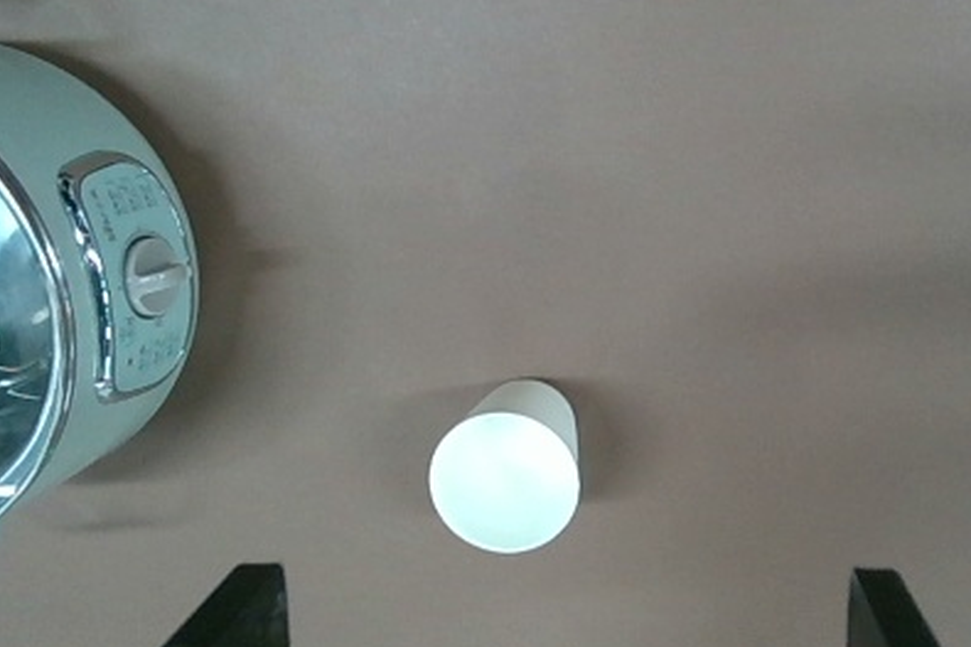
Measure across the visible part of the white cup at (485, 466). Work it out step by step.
Actual size ~ 7.4 cm
Endpoints: (431, 466), (576, 466)
Size in the image = 576 - 431 = 145 px
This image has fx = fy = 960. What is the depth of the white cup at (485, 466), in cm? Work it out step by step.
Distance from the camera = focal length * actual size / size in the image = 960 * 7.4 / 145 = 49.0 cm
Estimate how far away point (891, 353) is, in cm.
54.8
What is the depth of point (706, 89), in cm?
52.2
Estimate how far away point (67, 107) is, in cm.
47.6
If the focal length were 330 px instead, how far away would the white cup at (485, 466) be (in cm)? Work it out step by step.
Distance from the camera = focal length * actual size / size in the image = 330 * 7.4 / 145 = 16.8 cm
